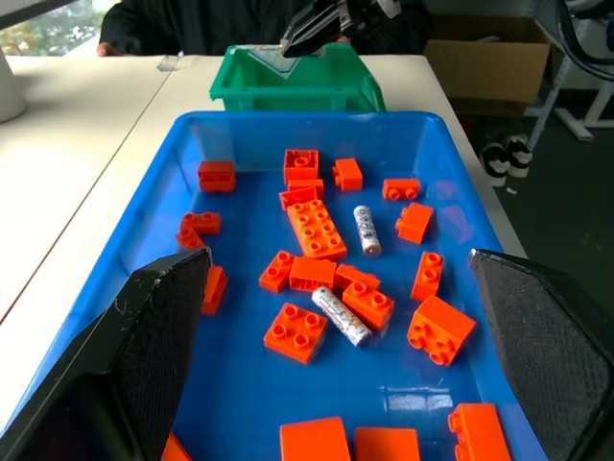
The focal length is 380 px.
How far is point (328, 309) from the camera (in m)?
0.236
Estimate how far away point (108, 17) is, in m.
0.769
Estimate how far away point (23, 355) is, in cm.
23.1
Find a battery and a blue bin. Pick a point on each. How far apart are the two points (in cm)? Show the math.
Battery: at (348, 324), depth ≈ 22.7 cm
Blue bin: at (244, 389), depth ≈ 21.1 cm
Difference in the image plane ≈ 6.8 cm
Depth difference = 22.7 − 21.1 = 1.6 cm
Distance = √(difference in the image plane² + depth difference²) = √(6.8² + 1.6²) = 7.0 cm
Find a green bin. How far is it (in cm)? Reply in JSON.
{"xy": [256, 79], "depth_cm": 42.4}
